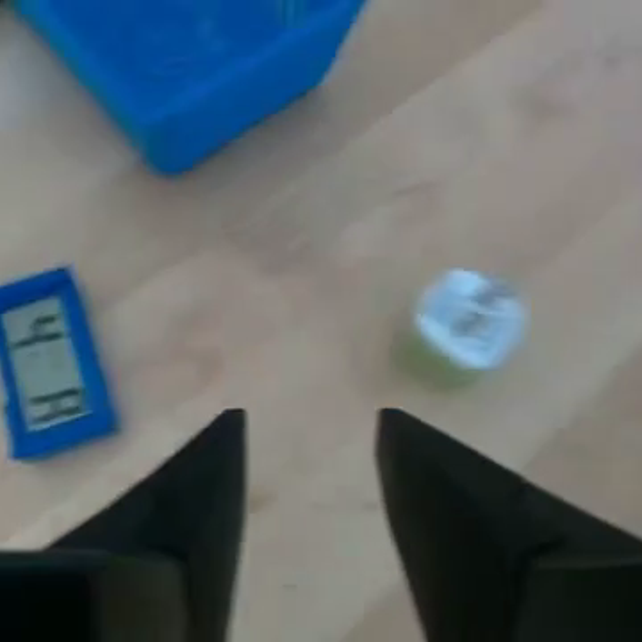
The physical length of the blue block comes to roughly 0.07 meters.
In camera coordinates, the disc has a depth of 0.18 meters.
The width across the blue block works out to 0.03 meters.
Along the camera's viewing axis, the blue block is 0.21 meters out.
